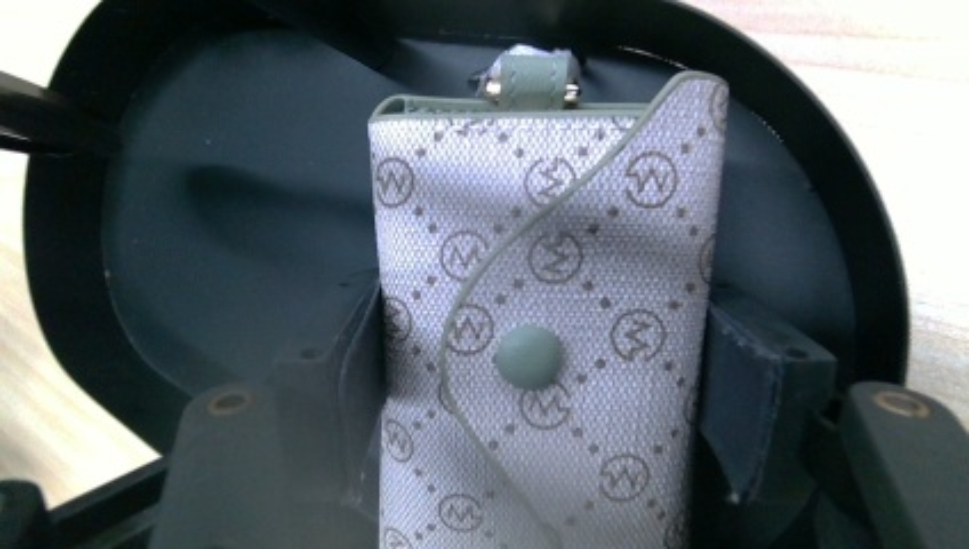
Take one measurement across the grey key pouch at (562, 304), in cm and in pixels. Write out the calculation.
Real size ≈ 5.4 cm
Endpoints: (385, 304), (707, 304)
Apparent size = 707 - 385 = 322 px
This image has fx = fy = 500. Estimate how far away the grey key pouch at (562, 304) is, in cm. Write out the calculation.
Distance = focal length · real size / apparent size = 500 · 5.4 / 322 = 8.4 cm
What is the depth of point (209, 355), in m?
0.192
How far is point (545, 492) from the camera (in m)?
0.085
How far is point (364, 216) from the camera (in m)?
0.158
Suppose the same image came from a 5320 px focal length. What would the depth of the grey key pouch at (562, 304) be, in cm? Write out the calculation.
Distance = focal length · real size / apparent size = 5320 · 5.4 / 322 = 89.2 cm
